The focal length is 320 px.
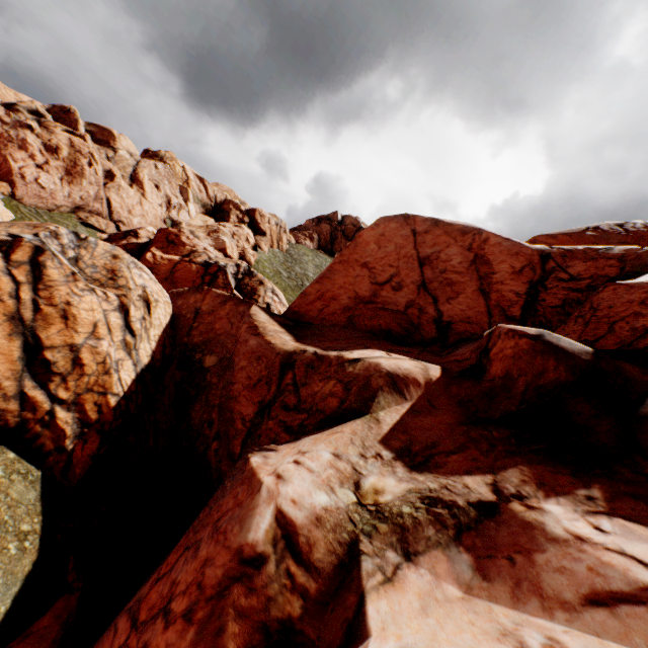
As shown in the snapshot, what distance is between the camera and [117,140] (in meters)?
28.5

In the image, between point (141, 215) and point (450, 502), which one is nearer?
point (450, 502)

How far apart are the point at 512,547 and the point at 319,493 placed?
365cm

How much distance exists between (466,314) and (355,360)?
1070cm

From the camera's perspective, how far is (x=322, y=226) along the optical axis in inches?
2896

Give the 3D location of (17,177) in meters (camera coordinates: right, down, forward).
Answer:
(-19.19, -9.17, 20.30)

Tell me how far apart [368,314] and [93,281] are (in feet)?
49.4

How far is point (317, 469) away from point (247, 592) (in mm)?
2488

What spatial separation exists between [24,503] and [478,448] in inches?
511

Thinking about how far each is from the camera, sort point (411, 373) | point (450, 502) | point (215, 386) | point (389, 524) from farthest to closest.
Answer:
point (215, 386), point (411, 373), point (450, 502), point (389, 524)

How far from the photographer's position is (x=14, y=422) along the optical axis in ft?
33.9

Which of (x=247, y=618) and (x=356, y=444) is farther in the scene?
(x=356, y=444)

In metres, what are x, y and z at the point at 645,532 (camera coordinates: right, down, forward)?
(5.77, 3.74, 5.82)

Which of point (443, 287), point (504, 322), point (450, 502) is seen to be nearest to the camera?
point (450, 502)

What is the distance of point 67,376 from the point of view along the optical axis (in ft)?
37.5

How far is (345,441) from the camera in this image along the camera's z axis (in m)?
8.37

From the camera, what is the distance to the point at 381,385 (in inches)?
414

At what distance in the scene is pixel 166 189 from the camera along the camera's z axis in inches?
1400

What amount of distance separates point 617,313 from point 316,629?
14.6 metres

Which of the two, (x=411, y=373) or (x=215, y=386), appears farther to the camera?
(x=215, y=386)

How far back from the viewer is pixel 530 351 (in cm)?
1068

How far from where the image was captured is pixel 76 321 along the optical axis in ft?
39.7

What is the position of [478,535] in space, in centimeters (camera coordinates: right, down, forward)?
(298, 407, 625)
